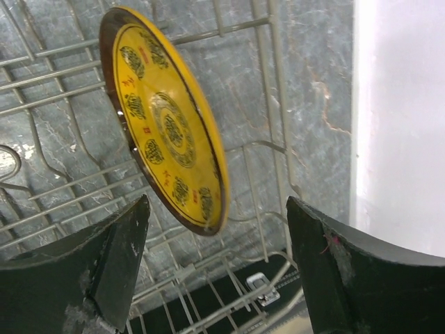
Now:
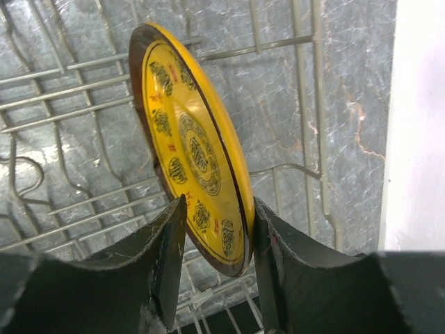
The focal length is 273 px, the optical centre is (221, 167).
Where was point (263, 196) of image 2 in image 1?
[238, 174]
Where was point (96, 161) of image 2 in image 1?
[73, 146]
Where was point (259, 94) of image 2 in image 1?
[227, 77]
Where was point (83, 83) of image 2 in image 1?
[53, 70]
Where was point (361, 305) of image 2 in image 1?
on the gripper
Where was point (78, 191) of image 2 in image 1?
[57, 176]
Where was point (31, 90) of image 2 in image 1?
[2, 78]
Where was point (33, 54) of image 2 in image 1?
[1, 42]
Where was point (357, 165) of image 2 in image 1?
[325, 142]
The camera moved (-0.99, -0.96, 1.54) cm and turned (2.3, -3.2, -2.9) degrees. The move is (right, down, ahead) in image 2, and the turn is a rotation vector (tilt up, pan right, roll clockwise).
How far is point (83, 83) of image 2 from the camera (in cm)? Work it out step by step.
Same point in image 1: (53, 70)
Lens distortion: small
With the camera's turn undone = (53, 70) rotated by (-2.3, 3.2, 2.9) degrees = (80, 77)
Shift in y = 77 - 83 = -6 px, too small to triangulate
Depth by eye ≈ 20.1 cm
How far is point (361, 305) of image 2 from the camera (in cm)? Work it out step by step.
Same point in image 1: it moves with the camera, so can't triangulate
Depth by eye ≈ 3.9 cm
